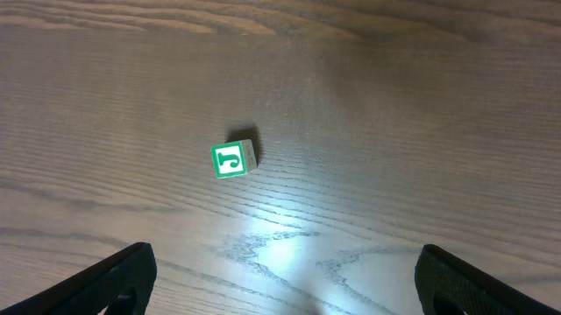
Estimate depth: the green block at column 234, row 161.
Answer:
about 24.7 centimetres
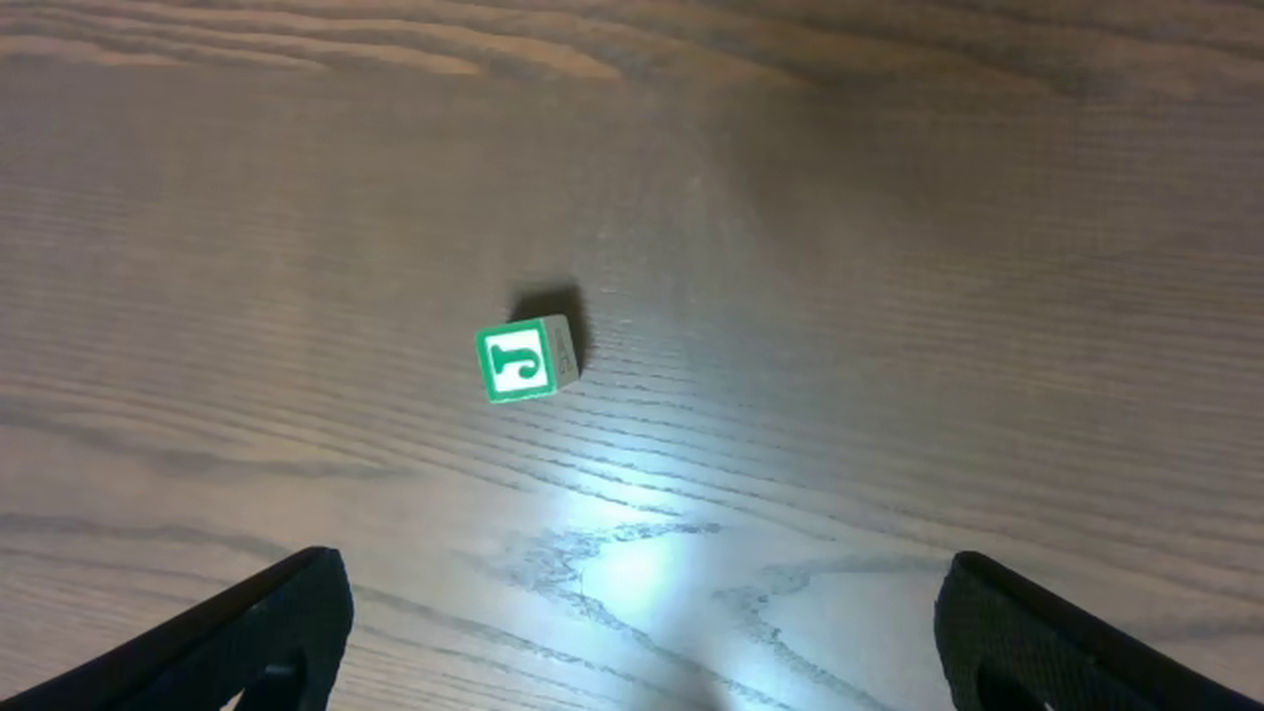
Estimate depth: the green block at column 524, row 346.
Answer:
about 24.6 centimetres
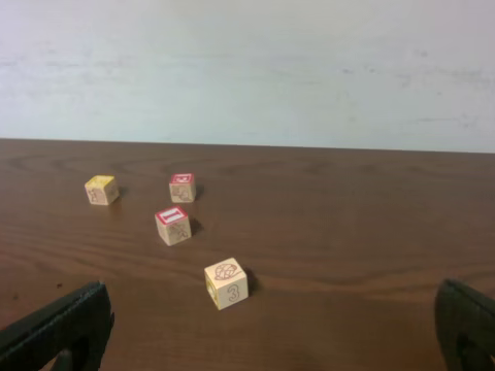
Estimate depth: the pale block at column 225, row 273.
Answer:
about 30.4 centimetres
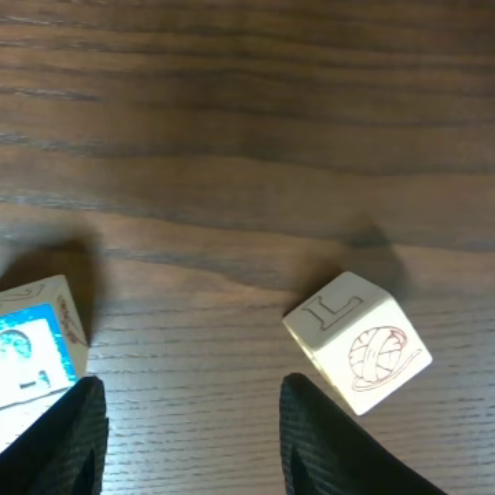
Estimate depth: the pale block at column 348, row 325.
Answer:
about 13.7 centimetres
